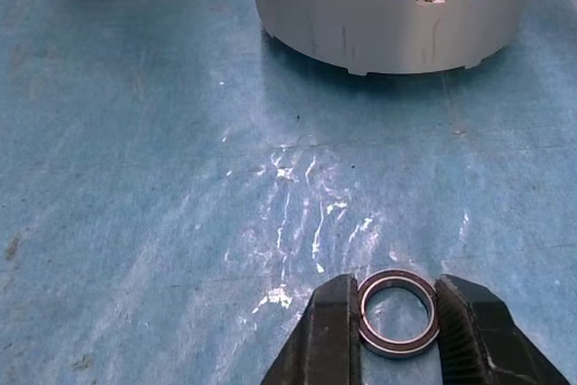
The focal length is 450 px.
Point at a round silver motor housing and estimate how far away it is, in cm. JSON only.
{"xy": [361, 29], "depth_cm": 13.3}
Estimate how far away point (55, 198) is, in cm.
12.7
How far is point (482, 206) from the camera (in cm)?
12.4
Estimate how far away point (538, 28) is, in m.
0.17
